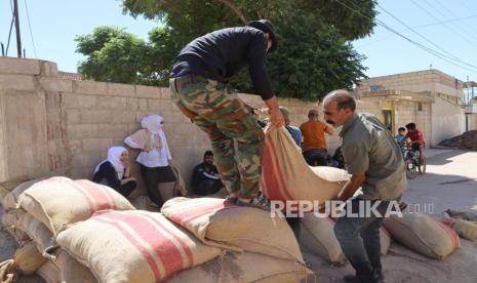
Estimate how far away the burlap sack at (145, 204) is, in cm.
493.9
